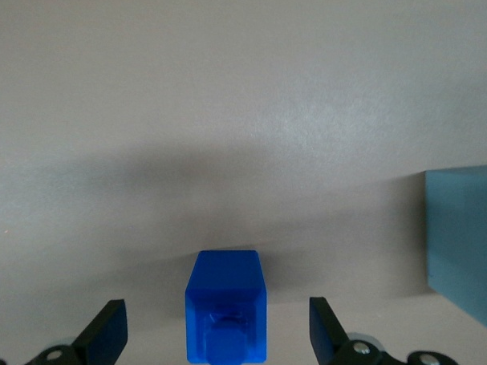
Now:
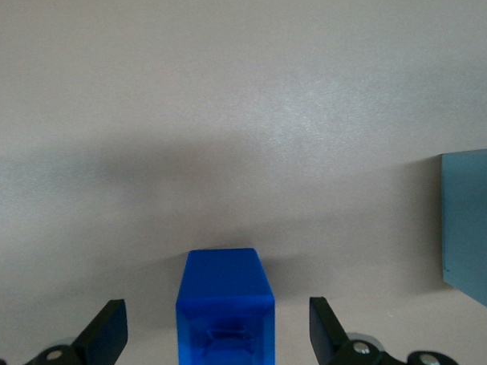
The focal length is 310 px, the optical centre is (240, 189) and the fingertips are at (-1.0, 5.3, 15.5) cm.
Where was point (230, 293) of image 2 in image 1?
[230, 285]
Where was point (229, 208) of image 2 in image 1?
[234, 214]
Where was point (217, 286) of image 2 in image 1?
[220, 279]
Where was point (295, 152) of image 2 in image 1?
[293, 167]
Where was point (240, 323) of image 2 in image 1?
[237, 310]
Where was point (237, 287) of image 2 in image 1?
[237, 281]
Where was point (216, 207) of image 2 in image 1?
[223, 213]
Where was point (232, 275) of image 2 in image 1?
[234, 271]
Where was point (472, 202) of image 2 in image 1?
[450, 215]
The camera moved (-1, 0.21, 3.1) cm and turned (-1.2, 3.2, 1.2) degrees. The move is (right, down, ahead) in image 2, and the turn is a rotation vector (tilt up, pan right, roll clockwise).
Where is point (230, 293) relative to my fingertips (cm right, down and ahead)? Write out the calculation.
Match in image 1: (230, 285)
Lens distortion: small, but the point shifts too little to triangulate reliably
Depth by eye ≈ 14.3 cm
Right of the camera = (x - centre x) · depth / focal length = (230 - 240) · 14.3 / 310 = -0.5 cm
Down from the camera = (y - centre y) · depth / focal length = (293 - 189) · 14.3 / 310 = 4.8 cm
From the fingertips = (right, down, depth) - fingertips = (-0.5, 4.8, 14.3) - (-1.0, 5.3, 15.5) = (0.5, -0.5, -1.2) cm
Between the fingers? yes
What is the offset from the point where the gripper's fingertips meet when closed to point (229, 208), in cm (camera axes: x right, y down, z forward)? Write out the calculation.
Match in image 1: (234, 214)
Lens distortion: small
Without the rotation = (234, 214) rotated by (1.2, -3.2, -1.2) degrees = (217, 208)
Disparity in x = 217 - 229 = -12 px
Pixels from centre = 217 - 240 = -23 px
Depth = (focal length · move right - pixels from centre · move ahead) / disparity = (310 · (-1) - (-23) · 3.1) / (-12) = (-310 - (-71.3)) / (-12) = -238.7 / (-12) = 19.9 cm
Right of the camera = (x - centre x) · depth / focal length = (229 - 240) · 19.9 / 310 = -0.7 cm
Down from the camera = (y - centre y) · depth / focal length = (208 - 189) · 19.9 / 310 = 1.2 cm
From the fingertips = (right, down, depth) - fingertips = (-0.7, 1.2, 19.9) - (-1.0, 5.3, 15.5) = (0.3, -4.1, 4.4) cm
Between the fingers? no
